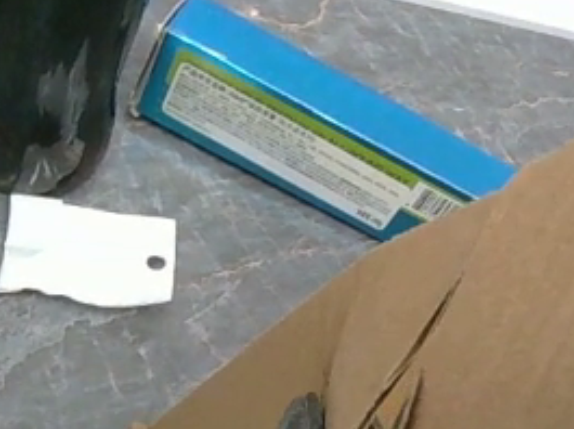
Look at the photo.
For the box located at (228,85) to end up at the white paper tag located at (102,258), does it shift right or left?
left
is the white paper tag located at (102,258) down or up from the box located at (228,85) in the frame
down
